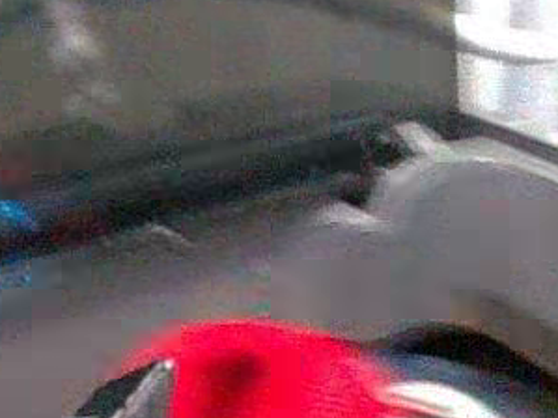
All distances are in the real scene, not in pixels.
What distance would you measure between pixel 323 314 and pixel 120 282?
0.334ft

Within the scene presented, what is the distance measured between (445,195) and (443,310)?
0.059 meters

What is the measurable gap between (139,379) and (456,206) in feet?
0.907

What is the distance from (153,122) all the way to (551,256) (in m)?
0.184

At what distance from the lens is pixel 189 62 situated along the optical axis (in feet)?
1.102

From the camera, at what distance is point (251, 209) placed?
0.339m

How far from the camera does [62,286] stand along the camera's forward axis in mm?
301

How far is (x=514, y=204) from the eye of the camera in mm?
345

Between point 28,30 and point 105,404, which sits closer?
point 105,404

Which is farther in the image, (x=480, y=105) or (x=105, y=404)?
(x=480, y=105)

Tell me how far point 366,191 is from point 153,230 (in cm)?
10.1

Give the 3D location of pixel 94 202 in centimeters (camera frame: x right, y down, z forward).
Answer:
(-7.5, -0.2, 30.8)

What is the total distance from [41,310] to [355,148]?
15.9 cm

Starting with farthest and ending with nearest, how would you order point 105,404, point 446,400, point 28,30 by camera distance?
point 446,400, point 28,30, point 105,404

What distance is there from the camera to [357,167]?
358 mm

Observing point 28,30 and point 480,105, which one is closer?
point 28,30

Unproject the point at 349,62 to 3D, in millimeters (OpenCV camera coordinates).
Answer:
(33, -69, 370)

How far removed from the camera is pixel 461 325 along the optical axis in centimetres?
37.1

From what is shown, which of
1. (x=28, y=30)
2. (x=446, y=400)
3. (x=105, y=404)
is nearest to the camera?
(x=105, y=404)

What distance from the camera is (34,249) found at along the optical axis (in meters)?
0.301

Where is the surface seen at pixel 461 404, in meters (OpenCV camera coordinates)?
(0.090, 0.096, 0.367)

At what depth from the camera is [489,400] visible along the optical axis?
0.364m

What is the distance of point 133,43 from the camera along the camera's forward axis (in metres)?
0.321
